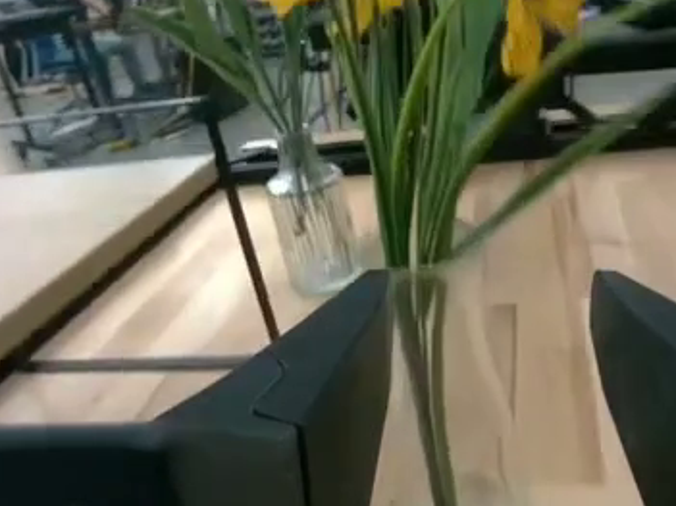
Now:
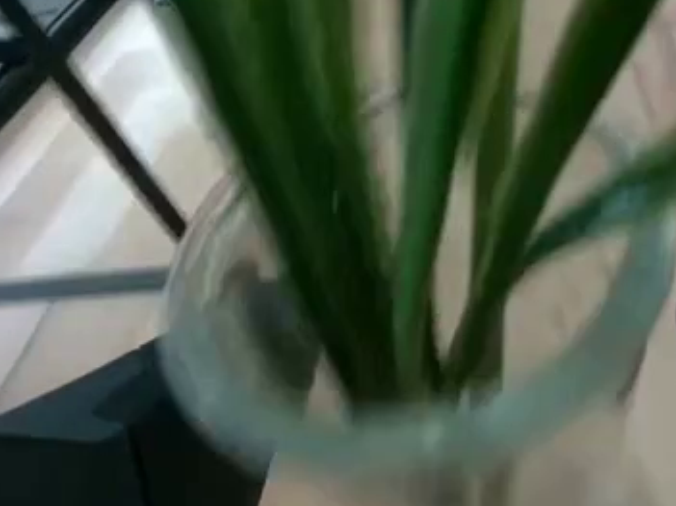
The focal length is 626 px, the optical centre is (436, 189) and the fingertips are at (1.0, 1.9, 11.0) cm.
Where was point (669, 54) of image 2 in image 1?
[585, 257]
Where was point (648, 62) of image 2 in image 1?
[569, 259]
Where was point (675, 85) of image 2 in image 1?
[584, 274]
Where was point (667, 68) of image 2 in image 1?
[581, 264]
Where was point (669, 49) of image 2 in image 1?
[586, 254]
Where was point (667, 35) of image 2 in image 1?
[585, 247]
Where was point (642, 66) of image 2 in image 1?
[565, 261]
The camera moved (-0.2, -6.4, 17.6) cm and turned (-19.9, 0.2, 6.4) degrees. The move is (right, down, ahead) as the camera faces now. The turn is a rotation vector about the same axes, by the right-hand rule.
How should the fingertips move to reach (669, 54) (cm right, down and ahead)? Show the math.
Match in image 1: (585, 257)
Lens distortion: small
With the camera's turn undone = (585, 257) rotated by (19.9, -0.2, -6.4) degrees = (581, 19)
Disparity in x = 581 - 669 = -88 px
Pixels from centre = 581 - 436 = 145 px
Depth = (focal length * move right - pixels from centre * move ahead) / disparity = (626 * (-0.2) - 145 * 17.6) / (-88) = (-125.2 - 2552) / (-88) = -2677.2 / (-88) = 30.4 cm
Right of the camera = (x - centre x) * depth / focal length = (669 - 436) * 30.4 / 626 = 11.3 cm
Down from the camera = (y - centre y) * depth / focal length = (54 - 189) * 30.4 / 626 = -6.6 cm
From the fingertips = (right, down, depth) - fingertips = (11.3, -6.6, 30.4) - (1.0, 1.9, 11.0) = (10.3, -8.5, 19.4) cm
Between the fingers? no
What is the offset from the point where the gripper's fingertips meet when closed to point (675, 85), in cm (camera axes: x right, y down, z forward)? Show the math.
Match in image 1: (584, 274)
Lens distortion: small
With the camera's turn undone = (584, 274) rotated by (19.9, -0.2, -6.4) degrees = (581, 37)
Disparity in x = 581 - 675 = -94 px
Pixels from centre = 581 - 436 = 145 px
Depth = (focal length * move right - pixels from centre * move ahead) / disparity = (626 * (-0.2) - 145 * 17.6) / (-94) = (-125.2 - 2552) / (-94) = -2677.2 / (-94) = 28.5 cm
Right of the camera = (x - centre x) * depth / focal length = (675 - 436) * 28.5 / 626 = 10.9 cm
Down from the camera = (y - centre y) * depth / focal length = (85 - 189) * 28.5 / 626 = -4.7 cm
From the fingertips = (right, down, depth) - fingertips = (10.9, -4.7, 28.5) - (1.0, 1.9, 11.0) = (9.9, -6.6, 17.5) cm
Between the fingers? no
